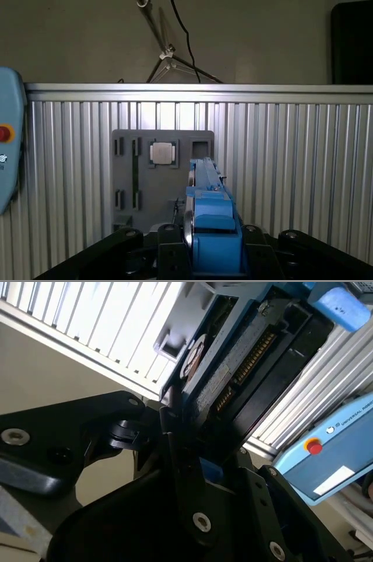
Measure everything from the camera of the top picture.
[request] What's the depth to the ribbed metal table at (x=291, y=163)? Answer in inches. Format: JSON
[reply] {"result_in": 18.2}
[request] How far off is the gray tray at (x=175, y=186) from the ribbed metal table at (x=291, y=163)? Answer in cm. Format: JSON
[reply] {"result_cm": 24.0}
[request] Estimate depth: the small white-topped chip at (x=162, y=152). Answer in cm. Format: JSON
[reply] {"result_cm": 44.6}
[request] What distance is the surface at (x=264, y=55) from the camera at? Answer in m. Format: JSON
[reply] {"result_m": 1.201}
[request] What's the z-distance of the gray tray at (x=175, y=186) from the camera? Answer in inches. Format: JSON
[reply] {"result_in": 18.3}
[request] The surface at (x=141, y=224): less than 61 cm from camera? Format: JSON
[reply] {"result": true}
